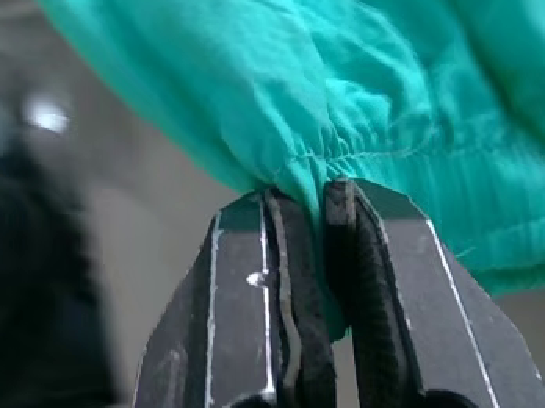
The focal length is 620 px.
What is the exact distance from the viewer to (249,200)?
87 mm

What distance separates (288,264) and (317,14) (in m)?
0.06

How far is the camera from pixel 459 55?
11.7 centimetres

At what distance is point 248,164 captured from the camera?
9.6 centimetres

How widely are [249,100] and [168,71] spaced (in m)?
0.02

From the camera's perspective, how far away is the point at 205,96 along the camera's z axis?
0.10 m

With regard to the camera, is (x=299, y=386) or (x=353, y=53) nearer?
(x=299, y=386)

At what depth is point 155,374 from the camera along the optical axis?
6.3cm

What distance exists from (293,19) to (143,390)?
0.218 feet

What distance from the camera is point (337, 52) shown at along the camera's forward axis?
0.387ft

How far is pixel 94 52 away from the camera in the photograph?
4.20 inches

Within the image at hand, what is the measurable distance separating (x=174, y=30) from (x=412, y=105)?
4.4cm

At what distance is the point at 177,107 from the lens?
0.10m

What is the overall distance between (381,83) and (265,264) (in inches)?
2.13

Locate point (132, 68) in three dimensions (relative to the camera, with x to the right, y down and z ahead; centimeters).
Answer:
(-2.4, -2.4, 10.4)

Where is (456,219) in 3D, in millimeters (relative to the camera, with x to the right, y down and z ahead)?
(31, 3, 106)

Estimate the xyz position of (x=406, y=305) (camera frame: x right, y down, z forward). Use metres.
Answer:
(0.014, 0.011, 0.066)

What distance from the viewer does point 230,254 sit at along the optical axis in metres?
0.07

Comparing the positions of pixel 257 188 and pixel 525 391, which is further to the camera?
pixel 257 188

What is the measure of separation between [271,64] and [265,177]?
0.02 metres
